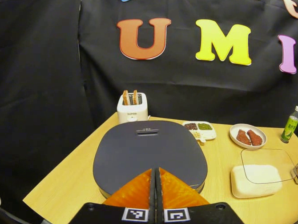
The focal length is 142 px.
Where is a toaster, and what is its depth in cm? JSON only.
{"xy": [132, 109], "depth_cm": 54.4}
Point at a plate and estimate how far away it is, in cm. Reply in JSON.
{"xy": [248, 136], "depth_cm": 59.2}
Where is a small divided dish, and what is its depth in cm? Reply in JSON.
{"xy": [200, 129], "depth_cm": 66.9}
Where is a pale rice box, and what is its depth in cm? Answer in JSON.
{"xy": [255, 179], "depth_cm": 29.7}
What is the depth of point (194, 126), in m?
0.690
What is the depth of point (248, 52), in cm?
66.0
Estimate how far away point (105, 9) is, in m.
0.622
